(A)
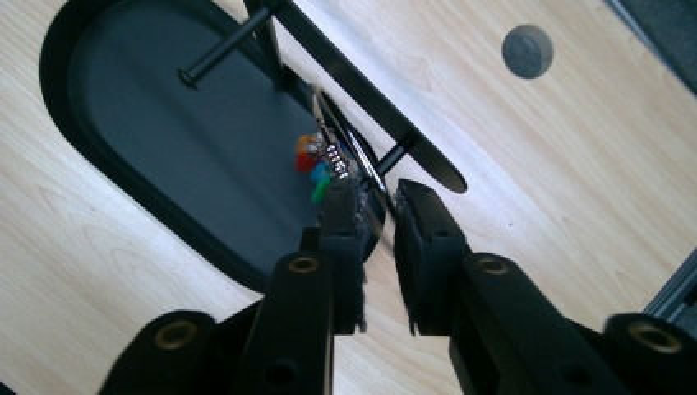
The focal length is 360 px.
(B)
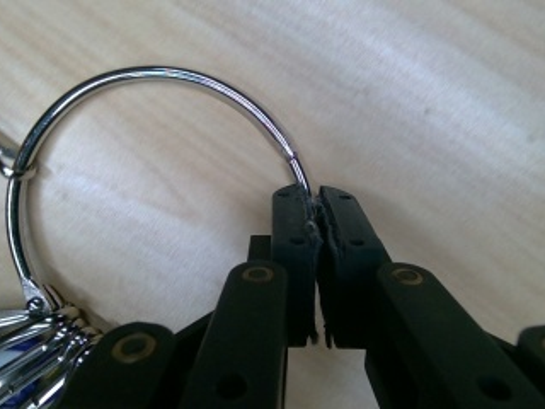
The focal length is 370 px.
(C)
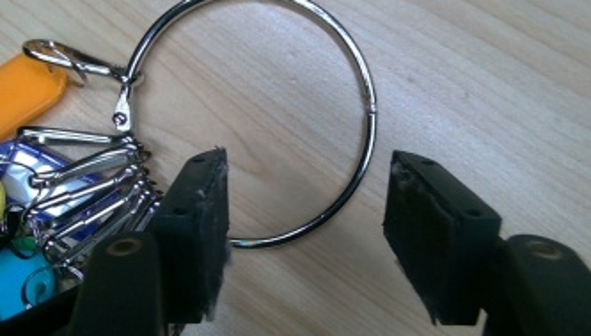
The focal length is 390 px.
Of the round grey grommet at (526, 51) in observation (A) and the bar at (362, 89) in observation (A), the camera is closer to the bar.
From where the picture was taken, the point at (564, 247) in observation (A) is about 334 millimeters away.
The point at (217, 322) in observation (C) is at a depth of 127 millimeters.
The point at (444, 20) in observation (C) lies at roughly 138 millimeters from the camera.
